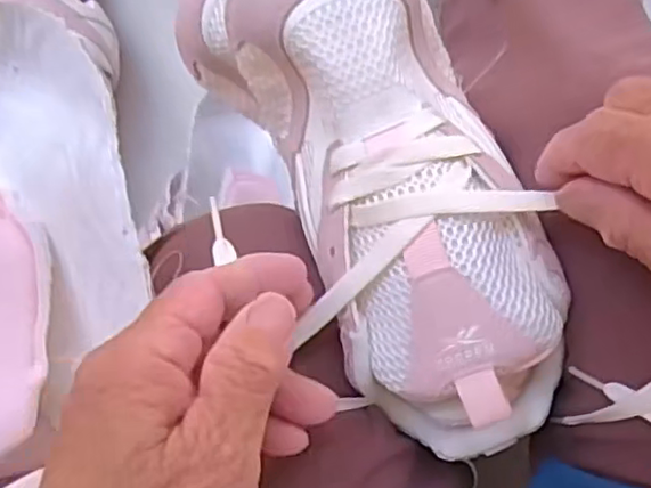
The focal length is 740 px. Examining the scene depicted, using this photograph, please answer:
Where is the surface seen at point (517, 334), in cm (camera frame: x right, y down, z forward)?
(7.0, 3.3, 26.1)

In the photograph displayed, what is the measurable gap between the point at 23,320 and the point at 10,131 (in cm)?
7.7

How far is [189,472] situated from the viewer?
7.72 inches

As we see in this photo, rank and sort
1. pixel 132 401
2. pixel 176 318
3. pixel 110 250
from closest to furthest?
pixel 132 401, pixel 176 318, pixel 110 250

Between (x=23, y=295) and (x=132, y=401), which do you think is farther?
(x=23, y=295)

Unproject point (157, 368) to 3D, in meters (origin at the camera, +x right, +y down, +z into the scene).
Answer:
(-0.046, 0.035, 0.213)

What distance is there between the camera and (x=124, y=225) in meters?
0.29

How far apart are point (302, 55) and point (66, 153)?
0.10 m

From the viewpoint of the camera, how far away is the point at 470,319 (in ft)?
0.86

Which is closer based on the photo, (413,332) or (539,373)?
(413,332)

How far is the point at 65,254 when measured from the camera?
0.32m

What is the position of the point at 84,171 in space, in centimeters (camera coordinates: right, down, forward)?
(-9.0, -2.7, 29.3)

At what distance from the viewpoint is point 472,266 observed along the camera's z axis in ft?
0.86

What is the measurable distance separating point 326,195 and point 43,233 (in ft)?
0.39

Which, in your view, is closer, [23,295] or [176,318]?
[176,318]

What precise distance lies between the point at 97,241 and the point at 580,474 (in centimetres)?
23.0

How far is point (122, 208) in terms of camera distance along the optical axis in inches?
11.31

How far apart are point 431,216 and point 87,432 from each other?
13.1 centimetres

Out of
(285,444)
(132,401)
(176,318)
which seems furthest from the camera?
(285,444)

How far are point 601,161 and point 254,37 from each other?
0.14 metres

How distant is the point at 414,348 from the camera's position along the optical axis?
0.27 m

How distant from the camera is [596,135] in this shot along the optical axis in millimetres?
222

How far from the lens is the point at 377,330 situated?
279 mm
